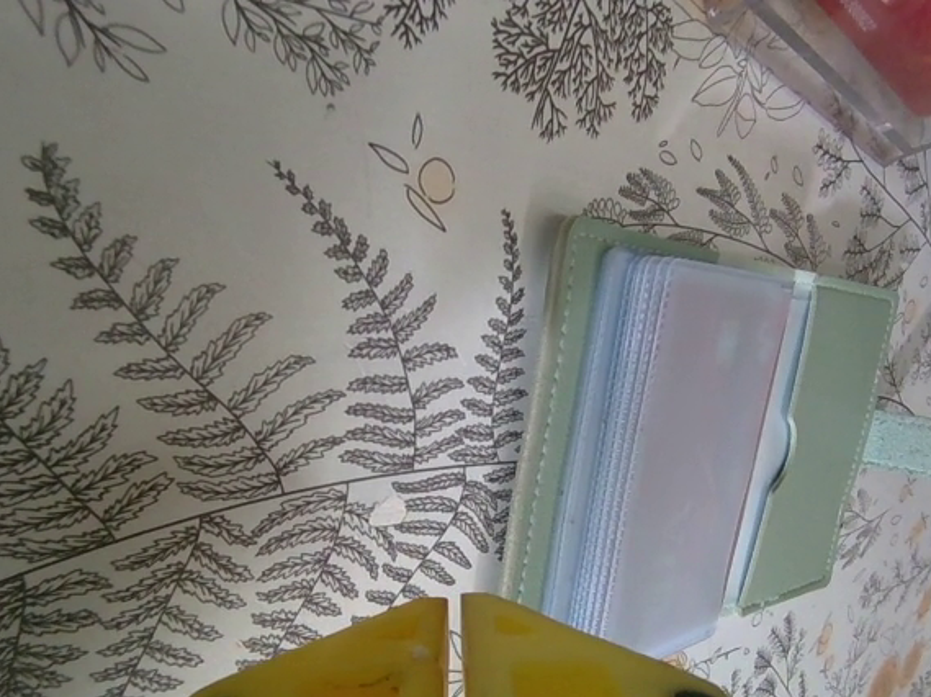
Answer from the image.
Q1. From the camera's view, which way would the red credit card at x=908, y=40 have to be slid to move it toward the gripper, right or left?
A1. left

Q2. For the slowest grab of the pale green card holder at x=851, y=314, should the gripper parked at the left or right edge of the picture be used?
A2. left

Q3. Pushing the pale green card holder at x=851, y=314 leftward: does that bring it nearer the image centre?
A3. yes

